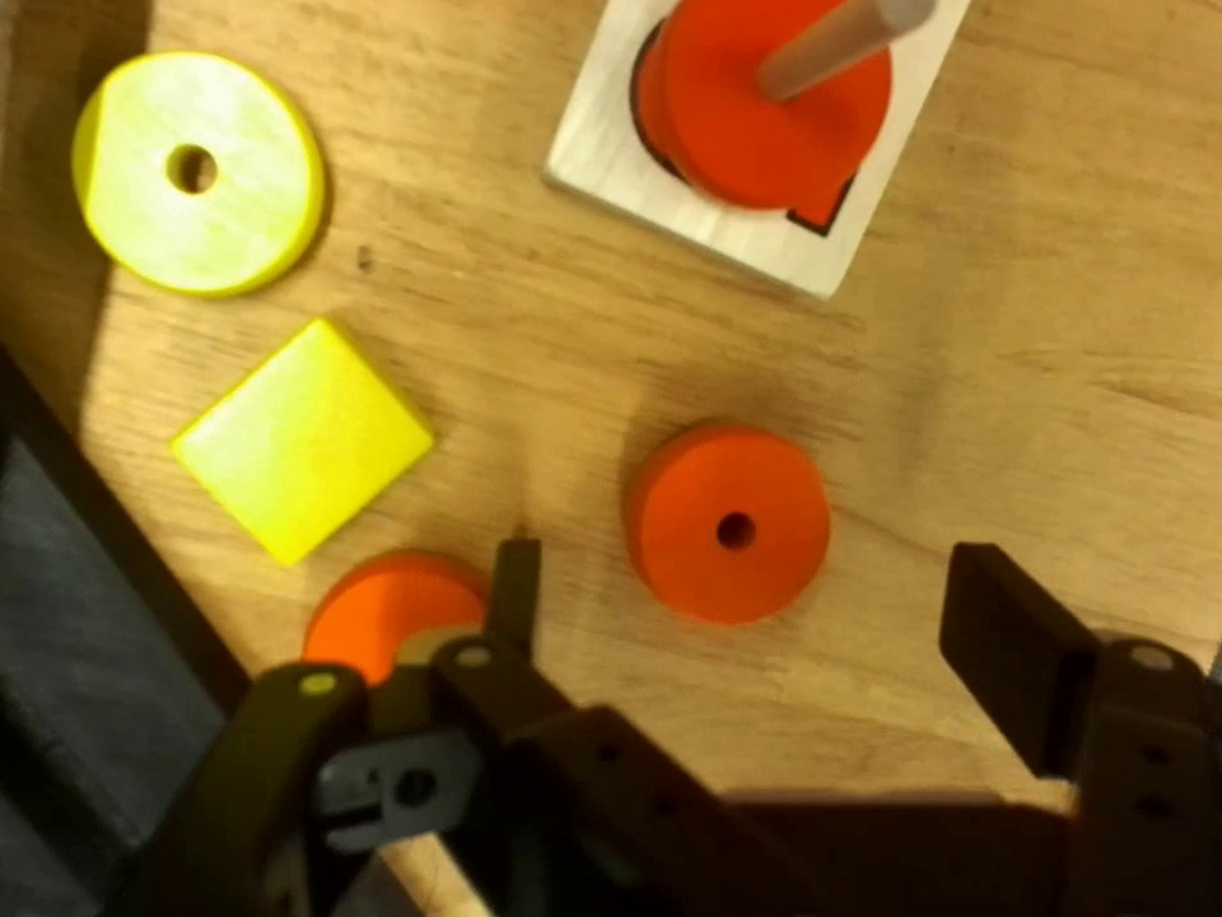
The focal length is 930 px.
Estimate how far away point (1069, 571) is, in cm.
19.2
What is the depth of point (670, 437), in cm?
17.5
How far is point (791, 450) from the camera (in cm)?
16.3
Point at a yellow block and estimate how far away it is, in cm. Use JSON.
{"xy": [303, 441], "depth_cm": 15.2}
